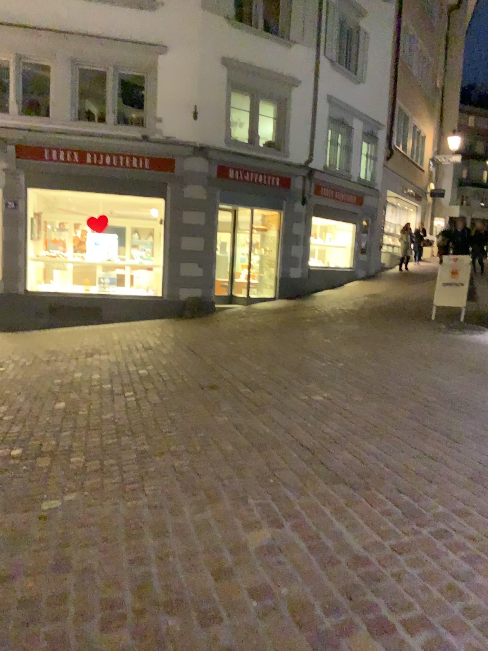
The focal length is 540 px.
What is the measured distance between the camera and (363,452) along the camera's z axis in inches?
132

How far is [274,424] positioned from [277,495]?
1.23m

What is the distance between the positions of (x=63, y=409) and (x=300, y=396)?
6.97 feet

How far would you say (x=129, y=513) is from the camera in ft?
8.89

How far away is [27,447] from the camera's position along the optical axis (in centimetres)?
387

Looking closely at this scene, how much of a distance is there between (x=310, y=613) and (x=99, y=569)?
90 cm

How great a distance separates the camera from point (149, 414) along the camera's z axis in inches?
178

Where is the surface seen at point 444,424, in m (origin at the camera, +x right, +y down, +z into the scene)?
(1.43, 0.75, 3.81)

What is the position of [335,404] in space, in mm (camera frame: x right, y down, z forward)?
(769, 714, 4477)

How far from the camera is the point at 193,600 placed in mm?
2002

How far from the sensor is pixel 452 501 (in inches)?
104

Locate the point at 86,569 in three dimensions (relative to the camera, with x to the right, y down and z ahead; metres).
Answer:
(-0.65, 1.04, 2.24)

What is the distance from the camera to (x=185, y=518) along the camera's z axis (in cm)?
262

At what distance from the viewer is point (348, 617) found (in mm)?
1845

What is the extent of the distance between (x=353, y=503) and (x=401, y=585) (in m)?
0.68

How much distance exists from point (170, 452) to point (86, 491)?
67cm

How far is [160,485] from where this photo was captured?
3.03 meters
